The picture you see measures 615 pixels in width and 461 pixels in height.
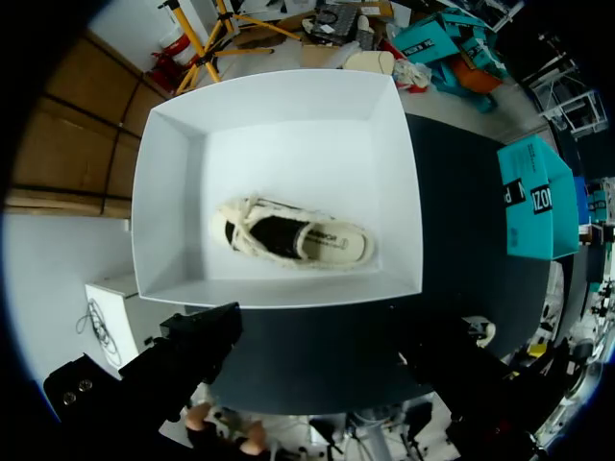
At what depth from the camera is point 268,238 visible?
281mm

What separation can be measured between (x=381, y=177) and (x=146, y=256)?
1.304ft

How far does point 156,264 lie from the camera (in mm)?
246

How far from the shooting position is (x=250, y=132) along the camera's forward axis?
336 millimetres

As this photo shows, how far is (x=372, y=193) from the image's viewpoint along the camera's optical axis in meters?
0.34

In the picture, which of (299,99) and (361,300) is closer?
(361,300)

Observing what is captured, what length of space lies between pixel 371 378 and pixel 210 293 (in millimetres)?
366

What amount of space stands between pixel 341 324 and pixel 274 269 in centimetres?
15.8

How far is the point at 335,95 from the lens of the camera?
26.0cm

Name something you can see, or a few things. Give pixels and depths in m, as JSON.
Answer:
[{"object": "matching sneaker", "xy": [293, 235], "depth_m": 0.274}]

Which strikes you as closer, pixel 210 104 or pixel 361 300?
pixel 361 300

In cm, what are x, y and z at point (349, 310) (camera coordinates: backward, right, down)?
(-34.8, 5.9, 13.1)

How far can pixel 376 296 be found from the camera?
216mm

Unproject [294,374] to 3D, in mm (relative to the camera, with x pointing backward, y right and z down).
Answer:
(-347, -45, 279)

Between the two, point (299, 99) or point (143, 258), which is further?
point (299, 99)

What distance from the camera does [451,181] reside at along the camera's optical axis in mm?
352

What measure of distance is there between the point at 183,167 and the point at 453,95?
1.98 m

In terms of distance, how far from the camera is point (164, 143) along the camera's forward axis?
0.826 feet
